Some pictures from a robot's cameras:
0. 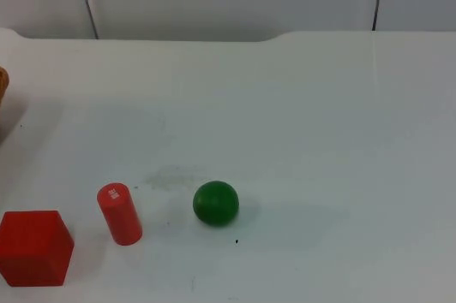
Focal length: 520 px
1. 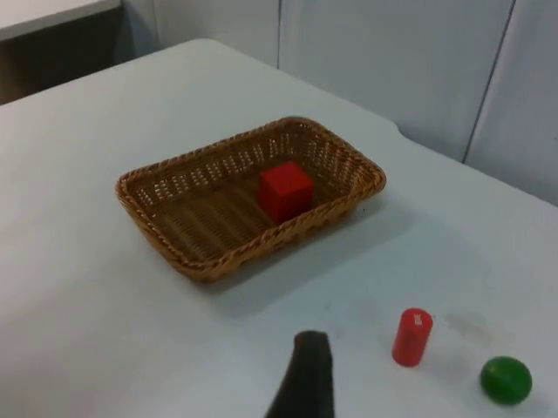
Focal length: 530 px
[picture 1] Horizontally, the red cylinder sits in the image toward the right.
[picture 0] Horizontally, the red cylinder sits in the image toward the left.
